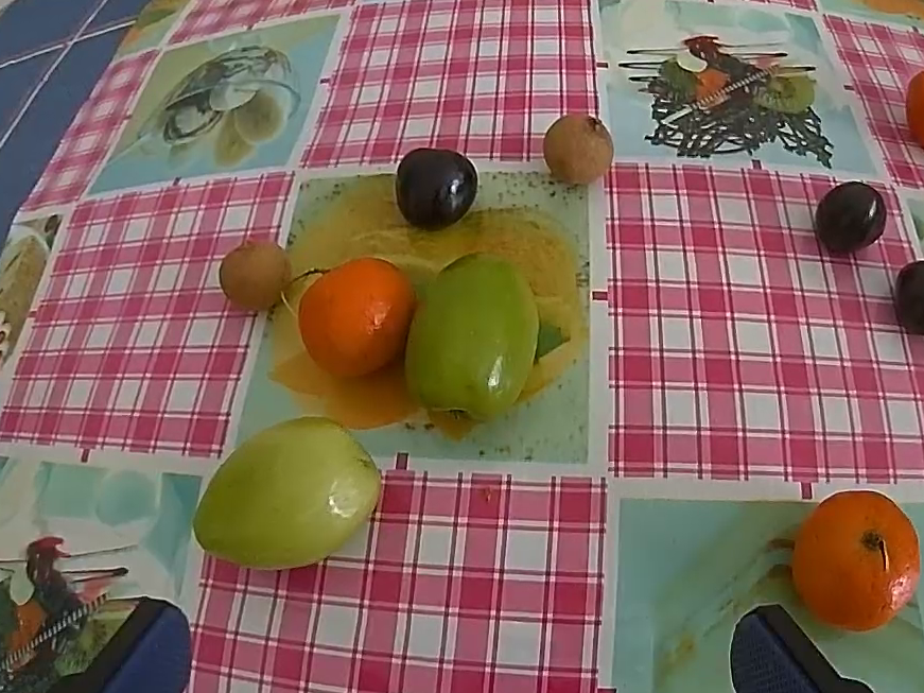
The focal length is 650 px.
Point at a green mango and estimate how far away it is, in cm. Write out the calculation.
Pixel: (471, 349)
Edge pixels: (412, 321), (534, 349)
Size in the image = sqrt((534 - 412)**2 + (349 - 321)**2) = 125 px
Actual size ~ 3.5 cm
Depth = focal length * actual size / size in the image = 650 * 3.5 / 125 = 18.2 cm
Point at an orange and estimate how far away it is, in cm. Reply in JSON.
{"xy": [854, 555], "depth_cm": 13.7}
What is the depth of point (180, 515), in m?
0.199
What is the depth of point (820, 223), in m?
0.196
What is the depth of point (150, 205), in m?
0.259
